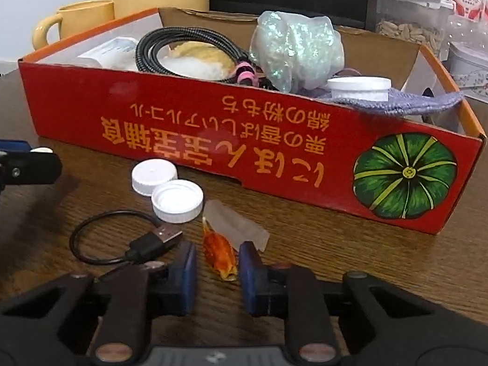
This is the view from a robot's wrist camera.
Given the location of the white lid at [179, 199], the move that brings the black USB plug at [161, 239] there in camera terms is 0.006 m to the right, 0.018 m up and 0.027 m forward.
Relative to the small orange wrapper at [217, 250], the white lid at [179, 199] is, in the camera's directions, 0.022 m to the left, 0.022 m up and 0.032 m forward.
